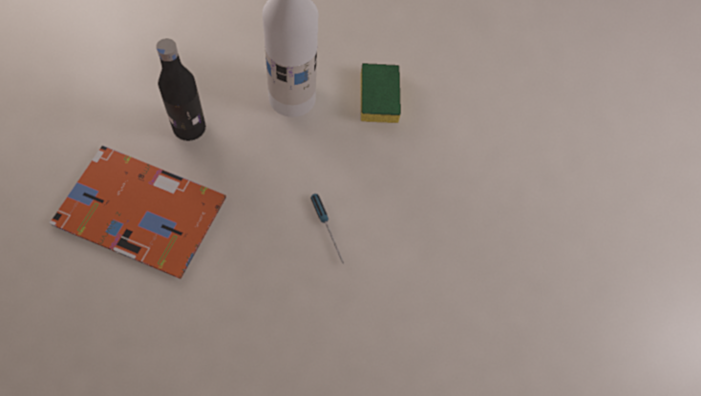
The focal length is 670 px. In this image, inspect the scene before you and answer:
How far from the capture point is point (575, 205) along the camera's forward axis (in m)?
1.210

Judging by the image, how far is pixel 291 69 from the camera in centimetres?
111.8

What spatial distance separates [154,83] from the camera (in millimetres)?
1263

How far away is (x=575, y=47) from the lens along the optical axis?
4.495ft

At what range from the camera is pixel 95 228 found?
3.679 feet

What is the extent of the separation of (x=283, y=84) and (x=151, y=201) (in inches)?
11.84

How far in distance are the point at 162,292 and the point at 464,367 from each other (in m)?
0.501

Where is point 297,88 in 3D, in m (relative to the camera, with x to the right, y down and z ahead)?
(-0.092, -0.191, 1.170)

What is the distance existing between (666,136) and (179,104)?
915 millimetres

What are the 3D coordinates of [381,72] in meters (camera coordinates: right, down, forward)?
(0.059, -0.239, 1.268)

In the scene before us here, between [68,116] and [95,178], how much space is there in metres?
0.146

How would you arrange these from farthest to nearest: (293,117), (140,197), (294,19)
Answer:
(293,117), (140,197), (294,19)

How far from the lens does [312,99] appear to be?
124.0 centimetres

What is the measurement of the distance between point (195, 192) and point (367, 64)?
402 mm

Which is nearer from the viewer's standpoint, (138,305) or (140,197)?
(138,305)

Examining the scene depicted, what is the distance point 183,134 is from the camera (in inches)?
46.96

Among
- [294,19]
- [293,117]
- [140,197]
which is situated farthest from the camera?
[293,117]

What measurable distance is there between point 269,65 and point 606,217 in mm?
659

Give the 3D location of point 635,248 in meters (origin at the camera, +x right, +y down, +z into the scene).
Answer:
(0.509, 0.090, 1.181)

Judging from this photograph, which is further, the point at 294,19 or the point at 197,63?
the point at 197,63

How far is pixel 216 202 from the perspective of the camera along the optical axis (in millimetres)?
1156

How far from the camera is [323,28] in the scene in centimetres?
134.6

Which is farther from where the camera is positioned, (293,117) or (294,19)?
(293,117)
